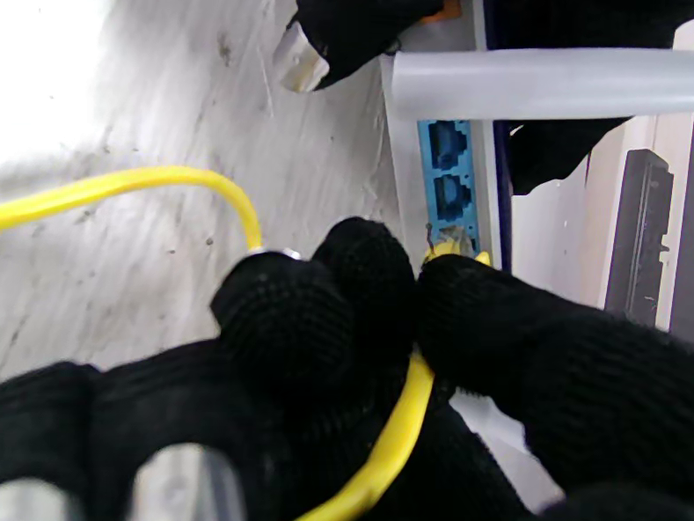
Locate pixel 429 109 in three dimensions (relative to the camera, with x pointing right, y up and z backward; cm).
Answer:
(1.9, 3.5, -10.9)

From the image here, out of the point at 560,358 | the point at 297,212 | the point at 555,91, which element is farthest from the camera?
the point at 297,212

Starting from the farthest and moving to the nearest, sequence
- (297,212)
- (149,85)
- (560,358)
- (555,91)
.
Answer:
(297,212) → (149,85) → (555,91) → (560,358)

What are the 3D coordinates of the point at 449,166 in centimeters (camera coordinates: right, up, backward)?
(2.8, 2.5, -12.9)

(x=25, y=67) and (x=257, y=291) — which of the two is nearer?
(x=257, y=291)

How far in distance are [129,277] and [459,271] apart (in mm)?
83

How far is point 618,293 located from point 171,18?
0.522 meters

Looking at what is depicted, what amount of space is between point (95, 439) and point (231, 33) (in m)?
0.122

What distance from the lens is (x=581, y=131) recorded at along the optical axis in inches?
5.38

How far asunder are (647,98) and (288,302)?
9.0 cm

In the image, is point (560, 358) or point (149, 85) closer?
point (560, 358)

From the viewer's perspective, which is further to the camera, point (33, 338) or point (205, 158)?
point (205, 158)

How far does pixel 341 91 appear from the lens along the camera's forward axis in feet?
0.616

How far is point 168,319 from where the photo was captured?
133 mm

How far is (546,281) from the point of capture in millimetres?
410

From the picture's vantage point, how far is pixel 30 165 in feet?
0.347

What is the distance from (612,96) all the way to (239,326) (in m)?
0.092

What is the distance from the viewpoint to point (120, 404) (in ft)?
0.225

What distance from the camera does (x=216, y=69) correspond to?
0.142 metres

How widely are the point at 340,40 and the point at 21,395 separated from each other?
0.096 m

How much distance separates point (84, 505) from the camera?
0.062 metres

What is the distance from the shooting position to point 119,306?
0.402ft

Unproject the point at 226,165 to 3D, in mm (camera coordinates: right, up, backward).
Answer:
(-36, 29, -146)
